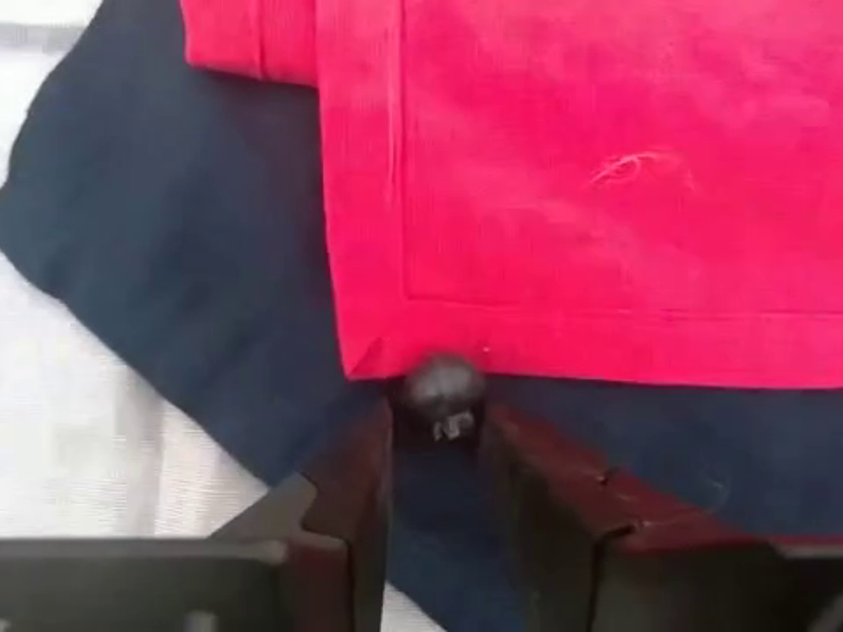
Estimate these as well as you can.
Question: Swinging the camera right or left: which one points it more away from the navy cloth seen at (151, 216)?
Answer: right

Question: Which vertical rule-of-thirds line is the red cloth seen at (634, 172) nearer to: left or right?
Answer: right

